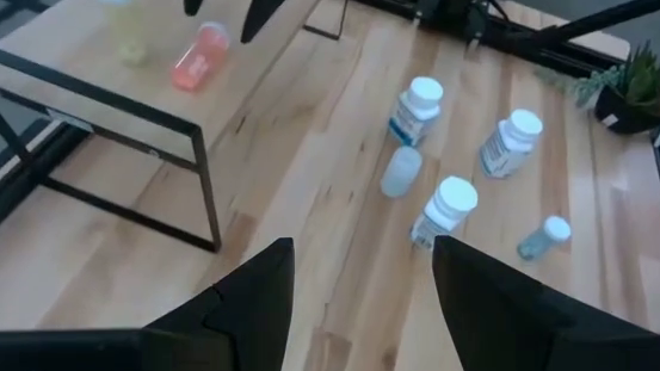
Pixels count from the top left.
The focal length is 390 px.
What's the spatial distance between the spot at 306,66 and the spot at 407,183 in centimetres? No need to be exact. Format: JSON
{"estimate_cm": 25}
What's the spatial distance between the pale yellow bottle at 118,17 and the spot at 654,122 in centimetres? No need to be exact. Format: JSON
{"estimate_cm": 69}
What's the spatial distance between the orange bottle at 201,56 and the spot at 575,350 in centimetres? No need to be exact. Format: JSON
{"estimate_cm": 34}
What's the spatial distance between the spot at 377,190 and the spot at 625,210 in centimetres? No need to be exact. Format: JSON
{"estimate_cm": 35}
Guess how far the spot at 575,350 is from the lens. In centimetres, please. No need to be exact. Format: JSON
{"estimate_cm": 5}
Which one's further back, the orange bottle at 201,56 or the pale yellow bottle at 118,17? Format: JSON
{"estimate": "orange bottle"}
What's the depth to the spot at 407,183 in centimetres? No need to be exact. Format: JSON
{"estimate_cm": 44}
